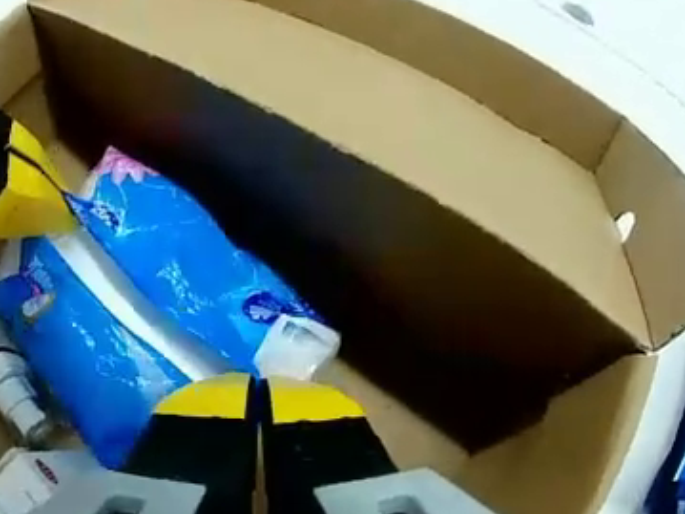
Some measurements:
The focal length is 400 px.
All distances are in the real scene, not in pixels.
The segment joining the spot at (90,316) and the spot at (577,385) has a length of 157 millimetres.
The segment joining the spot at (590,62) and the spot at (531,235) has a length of 287 millimetres.
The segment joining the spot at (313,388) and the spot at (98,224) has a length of 101 millimetres.
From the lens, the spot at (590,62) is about 272 millimetres away.
